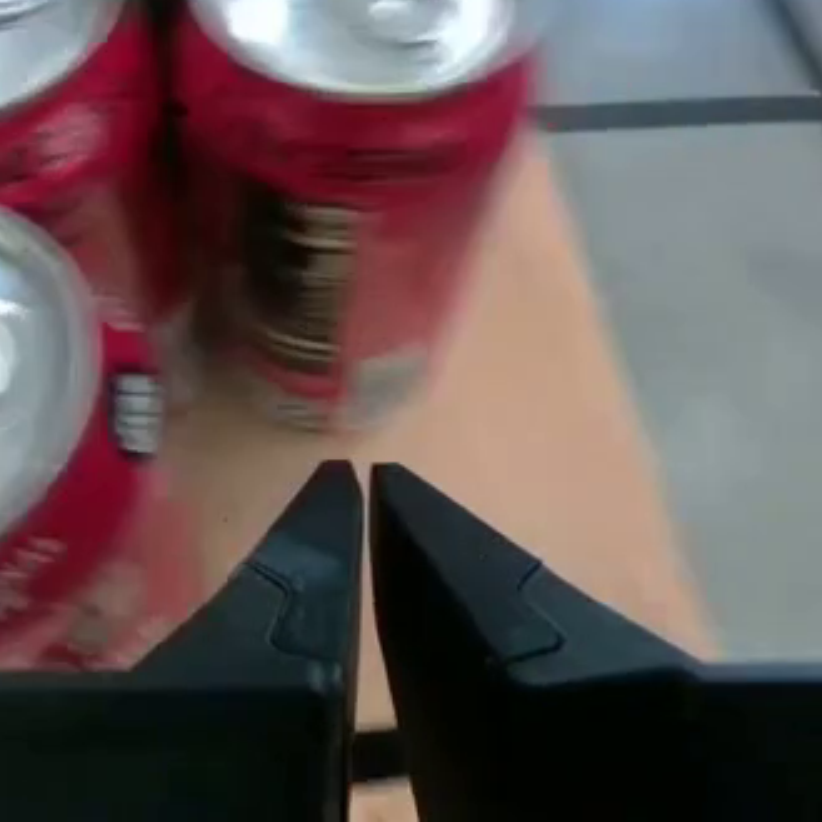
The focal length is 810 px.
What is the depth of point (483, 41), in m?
0.126
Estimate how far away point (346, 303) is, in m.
0.156
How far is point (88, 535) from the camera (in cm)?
9.8
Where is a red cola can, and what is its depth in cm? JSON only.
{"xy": [353, 58], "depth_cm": 12.3}
